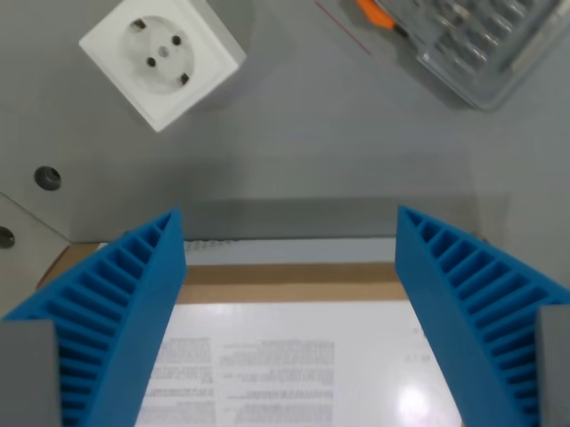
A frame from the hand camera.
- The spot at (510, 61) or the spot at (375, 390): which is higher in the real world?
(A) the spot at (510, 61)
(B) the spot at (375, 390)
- (B)
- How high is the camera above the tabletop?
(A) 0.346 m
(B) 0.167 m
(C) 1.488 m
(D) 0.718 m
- (A)
